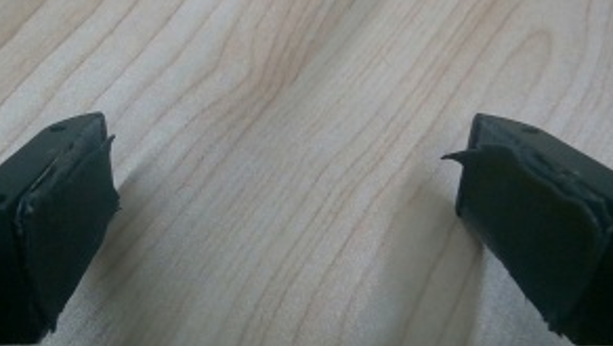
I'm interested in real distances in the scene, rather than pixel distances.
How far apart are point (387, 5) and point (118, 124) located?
0.080 m

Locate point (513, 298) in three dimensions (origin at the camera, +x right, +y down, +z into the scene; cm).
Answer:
(4.3, 2.6, 10.3)

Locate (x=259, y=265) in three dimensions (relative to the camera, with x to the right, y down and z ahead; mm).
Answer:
(-10, 20, 99)

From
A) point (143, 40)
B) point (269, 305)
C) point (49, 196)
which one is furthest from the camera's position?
point (143, 40)

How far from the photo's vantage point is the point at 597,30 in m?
0.134

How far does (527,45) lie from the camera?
129 mm

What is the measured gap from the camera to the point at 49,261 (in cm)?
6.4

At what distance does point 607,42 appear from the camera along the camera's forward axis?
0.132 metres

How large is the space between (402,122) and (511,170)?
0.038m

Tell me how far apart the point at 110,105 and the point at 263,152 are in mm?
40

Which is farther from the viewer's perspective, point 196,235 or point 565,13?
point 565,13

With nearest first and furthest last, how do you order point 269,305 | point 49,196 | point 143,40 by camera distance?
point 49,196 → point 269,305 → point 143,40

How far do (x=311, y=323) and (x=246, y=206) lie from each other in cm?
2.9

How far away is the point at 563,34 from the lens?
13.2cm

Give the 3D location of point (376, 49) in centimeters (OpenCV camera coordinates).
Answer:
(1.8, -3.3, 12.3)

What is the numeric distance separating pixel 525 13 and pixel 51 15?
0.435 feet

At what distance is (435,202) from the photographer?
0.109 metres

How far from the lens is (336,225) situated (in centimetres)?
10.4

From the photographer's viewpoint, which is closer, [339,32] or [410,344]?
[410,344]

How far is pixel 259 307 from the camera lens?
96 mm

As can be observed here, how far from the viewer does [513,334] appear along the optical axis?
100 millimetres

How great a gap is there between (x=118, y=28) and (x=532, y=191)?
0.104 metres

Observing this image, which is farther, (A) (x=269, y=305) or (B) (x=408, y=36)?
(B) (x=408, y=36)
